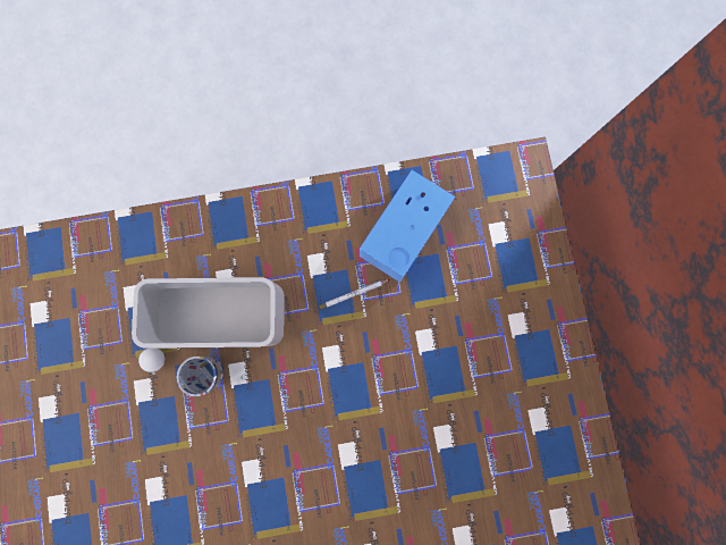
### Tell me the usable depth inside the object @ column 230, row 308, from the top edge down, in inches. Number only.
3

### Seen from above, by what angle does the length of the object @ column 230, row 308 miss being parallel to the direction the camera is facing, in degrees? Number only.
90

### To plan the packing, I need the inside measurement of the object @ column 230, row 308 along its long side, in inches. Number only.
8

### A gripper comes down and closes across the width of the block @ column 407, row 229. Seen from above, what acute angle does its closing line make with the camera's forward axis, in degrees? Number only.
57

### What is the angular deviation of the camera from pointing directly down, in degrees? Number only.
7

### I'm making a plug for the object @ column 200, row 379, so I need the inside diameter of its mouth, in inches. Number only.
2

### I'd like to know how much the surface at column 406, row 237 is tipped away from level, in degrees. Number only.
0

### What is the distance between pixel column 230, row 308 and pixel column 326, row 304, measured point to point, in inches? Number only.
6

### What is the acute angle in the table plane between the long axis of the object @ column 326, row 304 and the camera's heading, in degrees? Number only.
69

